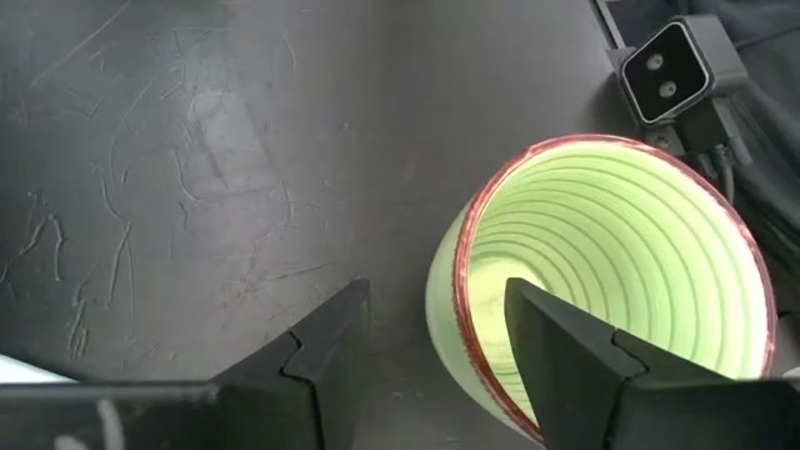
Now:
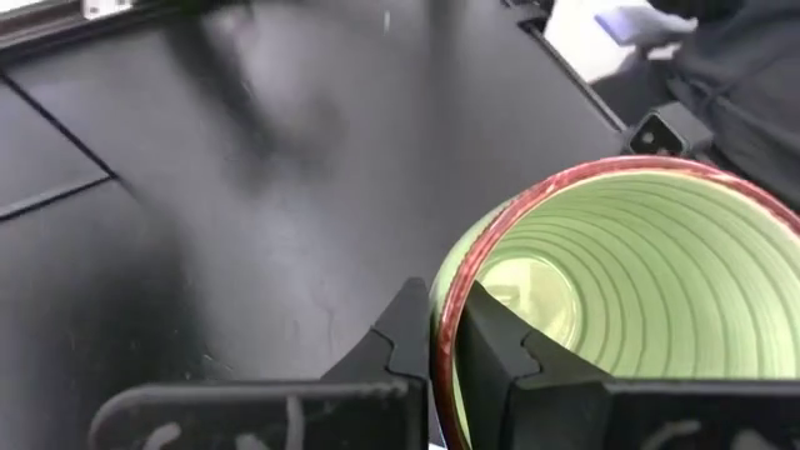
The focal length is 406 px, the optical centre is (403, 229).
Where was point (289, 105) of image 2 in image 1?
out of view
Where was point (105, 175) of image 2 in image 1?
out of view
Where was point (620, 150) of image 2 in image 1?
[608, 78]
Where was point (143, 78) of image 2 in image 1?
out of view
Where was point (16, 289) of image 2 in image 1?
out of view
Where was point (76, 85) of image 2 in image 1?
out of view
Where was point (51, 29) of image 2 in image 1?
out of view
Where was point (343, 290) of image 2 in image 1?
[158, 203]
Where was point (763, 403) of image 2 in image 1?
on the gripper
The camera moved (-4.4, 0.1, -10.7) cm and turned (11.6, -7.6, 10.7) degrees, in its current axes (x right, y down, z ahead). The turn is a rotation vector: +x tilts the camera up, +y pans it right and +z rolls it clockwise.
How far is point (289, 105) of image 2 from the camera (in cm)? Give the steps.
In image 1: out of view, so can't triangulate
Depth by eye ≈ 41.4 cm
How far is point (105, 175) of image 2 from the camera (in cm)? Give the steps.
In image 1: out of view, so can't triangulate
Depth by eye ≈ 38.5 cm
